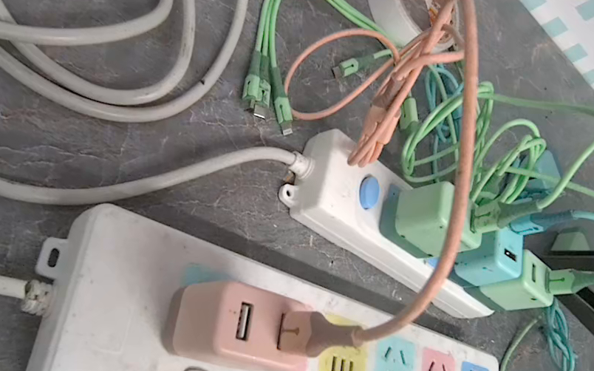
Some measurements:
How far does the pink plug @ (x=235, y=330) lie from the point of view of this shot?
The depth of the pink plug @ (x=235, y=330) is 6.7 inches.
What's the range from the camera to the spot at (x=491, y=94)?
Relative to the camera, the spot at (x=491, y=94) sits at a depth of 15.8 inches.
The spot at (x=478, y=322) vs the spot at (x=38, y=72): is the first one farther from the camera?
yes
Estimate the distance from the camera to the spot at (x=376, y=266).
The spot at (x=376, y=266) is at a depth of 12.8 inches.
Which is nearer in depth, the spot at (x=82, y=283) or the spot at (x=128, y=171)?
Between the spot at (x=82, y=283) and the spot at (x=128, y=171), the lens is nearest to the spot at (x=82, y=283).
Looking at this photo, what's the depth of the spot at (x=52, y=86)?
The distance between the lens and the spot at (x=52, y=86) is 8.5 inches.
